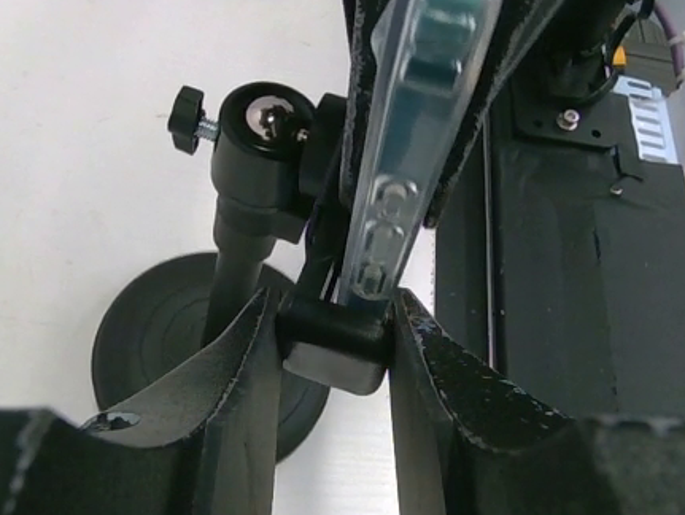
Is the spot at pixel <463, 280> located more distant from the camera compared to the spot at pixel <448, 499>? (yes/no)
yes
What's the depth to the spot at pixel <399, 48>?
2.8 inches
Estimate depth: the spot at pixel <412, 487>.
3.9 inches
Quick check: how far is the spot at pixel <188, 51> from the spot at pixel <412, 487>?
13.9 inches
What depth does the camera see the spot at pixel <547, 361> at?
13.2 inches
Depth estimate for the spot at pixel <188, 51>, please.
15.4 inches
